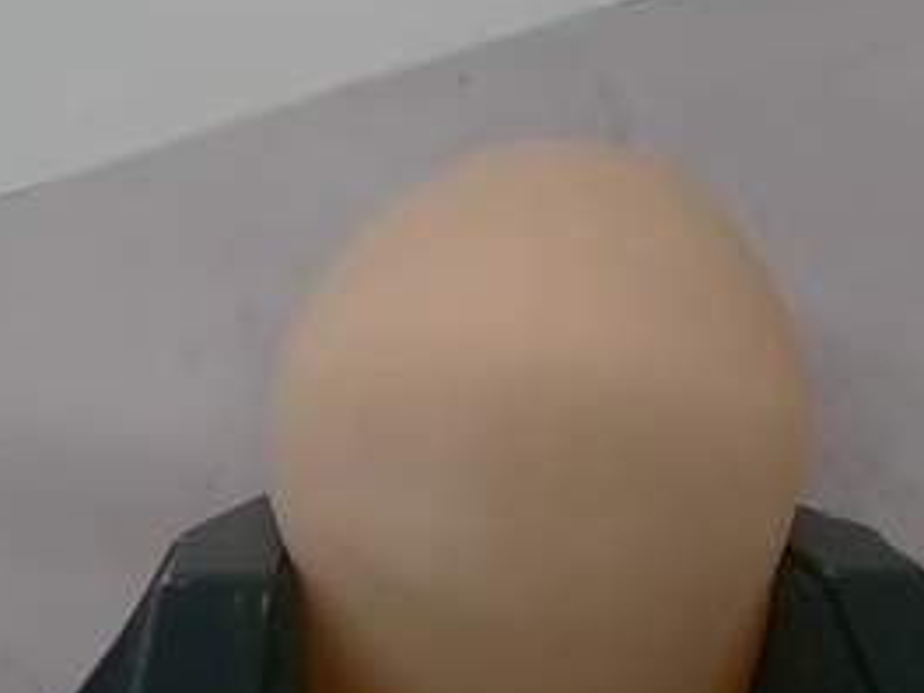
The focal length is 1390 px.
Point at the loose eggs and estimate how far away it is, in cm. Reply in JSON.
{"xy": [537, 474], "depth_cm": 7.8}
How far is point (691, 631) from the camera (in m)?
0.083
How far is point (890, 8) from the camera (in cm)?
13.3
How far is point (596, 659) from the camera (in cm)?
8.2
